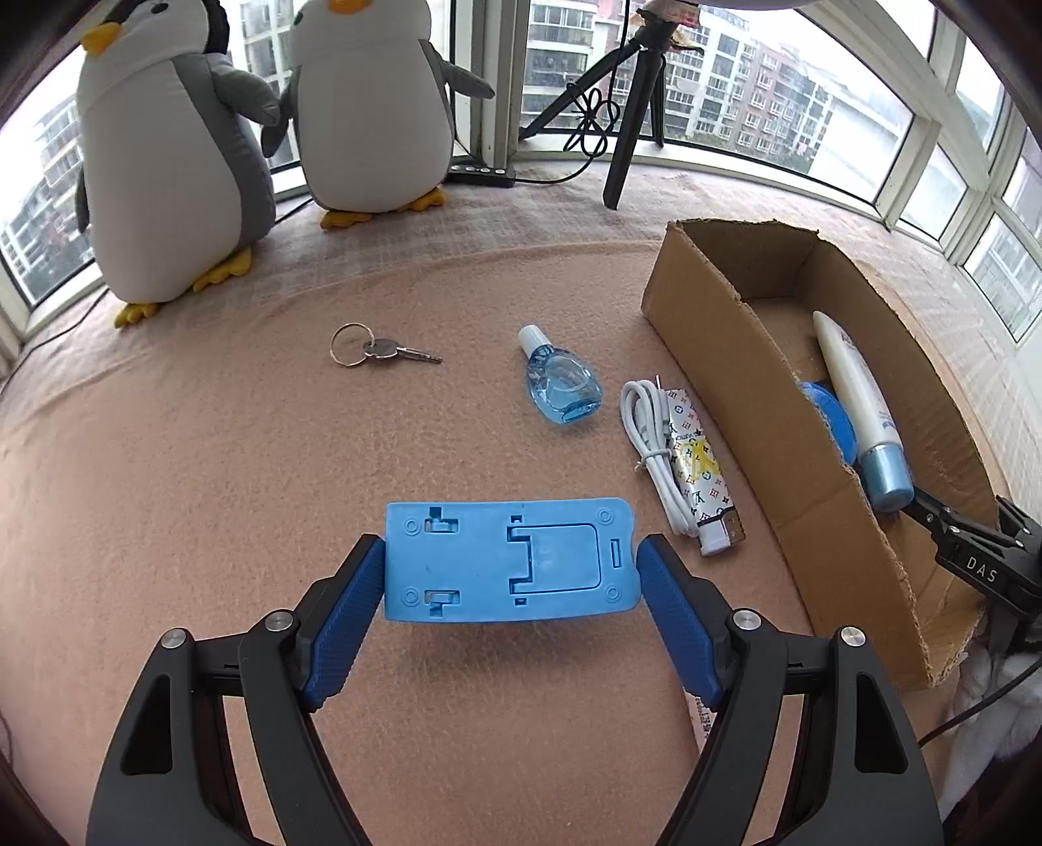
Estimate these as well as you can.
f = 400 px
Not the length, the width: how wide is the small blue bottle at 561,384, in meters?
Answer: 0.027 m
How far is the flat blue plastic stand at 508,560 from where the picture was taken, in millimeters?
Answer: 109 mm
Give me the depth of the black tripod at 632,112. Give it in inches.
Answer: 9.6 in
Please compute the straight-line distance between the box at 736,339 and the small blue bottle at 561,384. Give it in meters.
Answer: 0.081 m
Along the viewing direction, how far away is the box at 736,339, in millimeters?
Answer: 151 mm
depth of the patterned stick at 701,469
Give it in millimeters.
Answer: 162 mm
